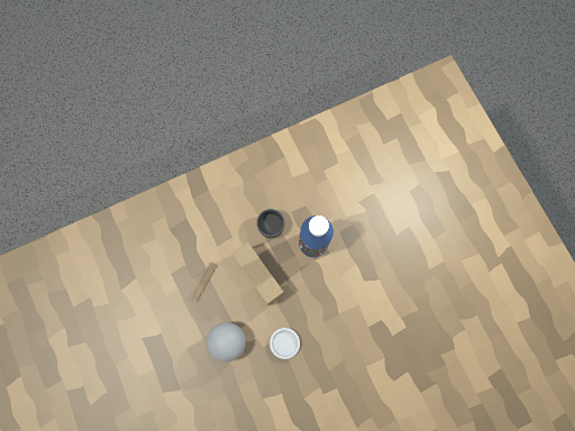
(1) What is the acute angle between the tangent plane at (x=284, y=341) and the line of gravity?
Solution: 90°
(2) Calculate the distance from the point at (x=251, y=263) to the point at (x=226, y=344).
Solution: 14.1 centimeters
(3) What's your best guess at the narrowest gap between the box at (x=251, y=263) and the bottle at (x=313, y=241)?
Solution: 7.2 centimeters
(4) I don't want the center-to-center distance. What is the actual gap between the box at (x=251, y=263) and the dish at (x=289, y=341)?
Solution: 4.6 centimeters
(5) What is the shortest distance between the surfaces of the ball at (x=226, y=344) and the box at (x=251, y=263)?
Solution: 6.2 centimeters
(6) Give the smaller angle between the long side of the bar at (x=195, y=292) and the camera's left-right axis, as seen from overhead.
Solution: 62°
